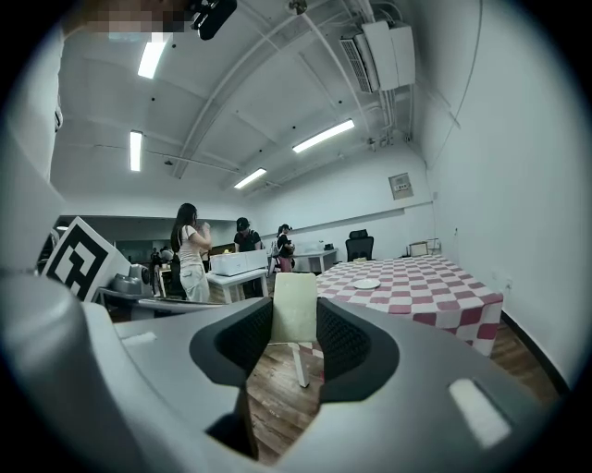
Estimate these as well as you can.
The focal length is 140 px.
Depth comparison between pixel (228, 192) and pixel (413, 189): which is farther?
pixel (228, 192)
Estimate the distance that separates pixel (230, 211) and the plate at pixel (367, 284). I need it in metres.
5.09 metres
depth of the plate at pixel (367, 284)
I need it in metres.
0.72 metres
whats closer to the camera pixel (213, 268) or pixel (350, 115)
pixel (213, 268)
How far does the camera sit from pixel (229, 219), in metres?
4.76 metres
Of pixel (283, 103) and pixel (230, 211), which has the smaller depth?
pixel (283, 103)
